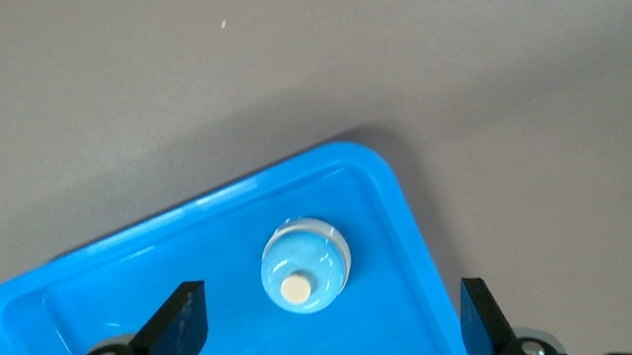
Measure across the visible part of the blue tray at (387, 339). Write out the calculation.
Actual size: about 28.3 cm
Edges: (36, 269), (435, 269)
Size in pixels = 435 - 36 = 399 px
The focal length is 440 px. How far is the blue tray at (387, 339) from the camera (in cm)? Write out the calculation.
Distance = focal length * actual size / size in pixels = 440 * 28.3 / 399 = 31.2 cm
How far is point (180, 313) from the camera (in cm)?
12.8
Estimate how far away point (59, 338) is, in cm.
34.8
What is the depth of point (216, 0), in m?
0.298
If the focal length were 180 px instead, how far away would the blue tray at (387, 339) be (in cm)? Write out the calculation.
Distance = focal length * actual size / size in pixels = 180 * 28.3 / 399 = 12.8 cm
